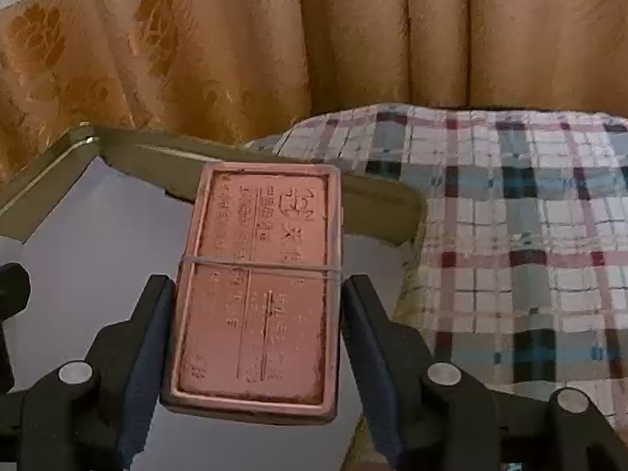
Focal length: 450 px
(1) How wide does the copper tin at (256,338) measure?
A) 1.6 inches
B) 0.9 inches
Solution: A) 1.6 inches
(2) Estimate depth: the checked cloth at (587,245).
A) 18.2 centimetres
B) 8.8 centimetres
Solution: A) 18.2 centimetres
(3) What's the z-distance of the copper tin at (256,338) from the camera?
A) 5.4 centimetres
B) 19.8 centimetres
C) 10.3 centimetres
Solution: C) 10.3 centimetres
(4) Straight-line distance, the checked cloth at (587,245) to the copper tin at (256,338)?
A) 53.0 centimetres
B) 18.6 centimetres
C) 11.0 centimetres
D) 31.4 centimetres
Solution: B) 18.6 centimetres
